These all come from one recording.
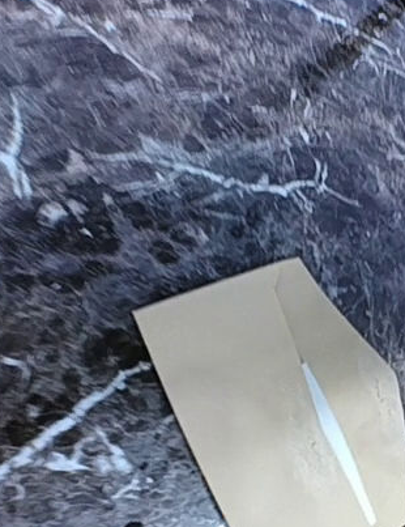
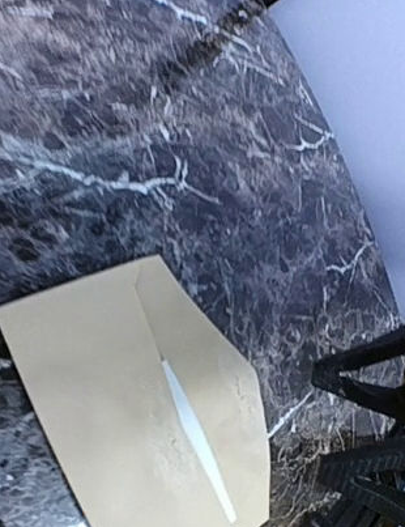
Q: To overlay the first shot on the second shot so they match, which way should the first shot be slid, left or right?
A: left
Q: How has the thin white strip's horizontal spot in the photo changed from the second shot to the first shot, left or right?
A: right
